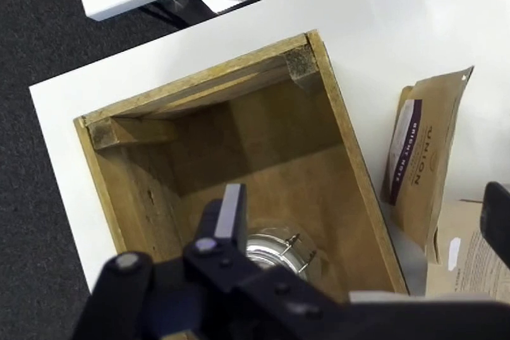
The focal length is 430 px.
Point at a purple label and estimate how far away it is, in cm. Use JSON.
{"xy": [405, 151], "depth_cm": 38.1}
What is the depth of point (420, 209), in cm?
31.9
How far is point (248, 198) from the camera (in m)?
0.48
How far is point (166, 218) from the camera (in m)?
0.45
